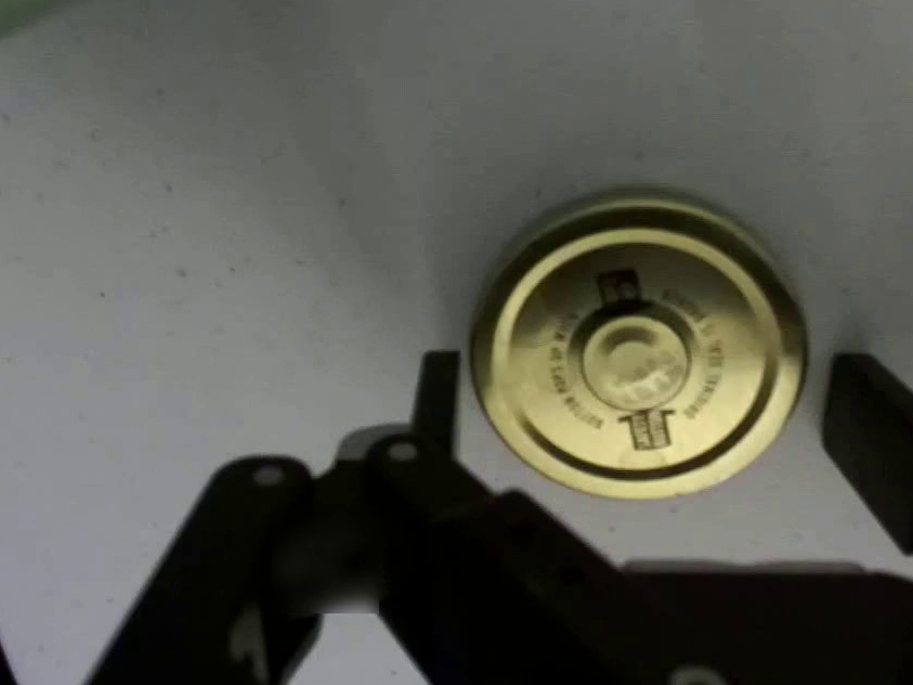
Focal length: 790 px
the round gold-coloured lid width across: 6.3cm
